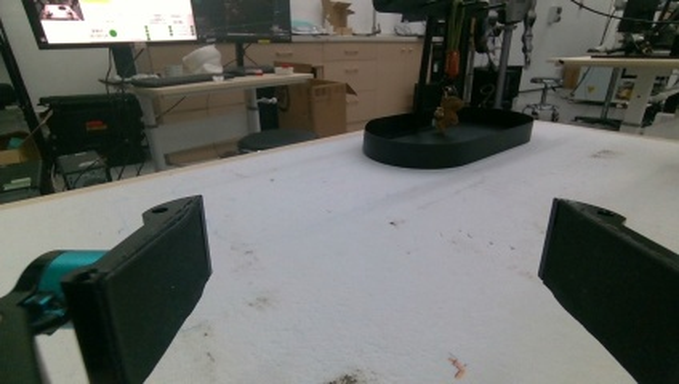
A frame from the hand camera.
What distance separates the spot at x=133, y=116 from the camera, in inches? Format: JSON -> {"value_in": 90.8}
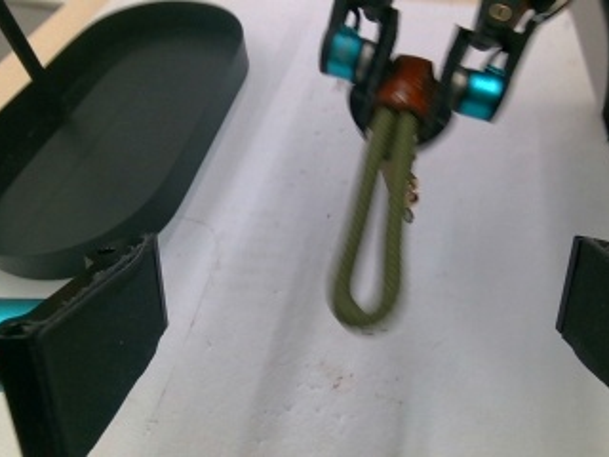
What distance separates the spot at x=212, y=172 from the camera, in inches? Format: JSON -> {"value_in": 12.2}
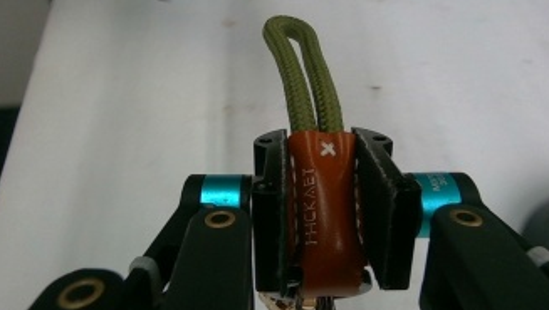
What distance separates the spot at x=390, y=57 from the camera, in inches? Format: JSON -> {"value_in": 12.4}
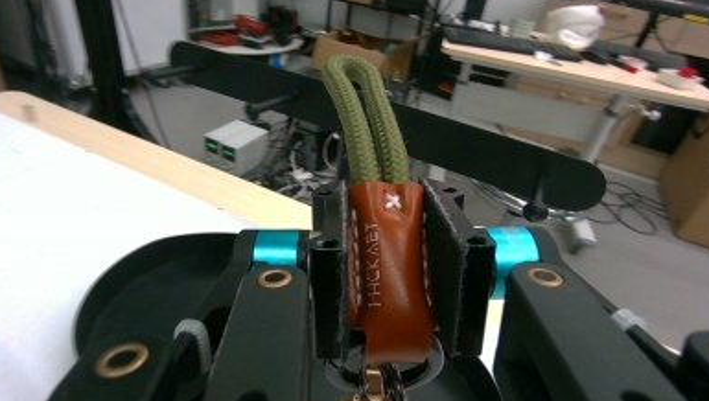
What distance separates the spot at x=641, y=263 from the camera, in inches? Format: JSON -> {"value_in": 61.3}
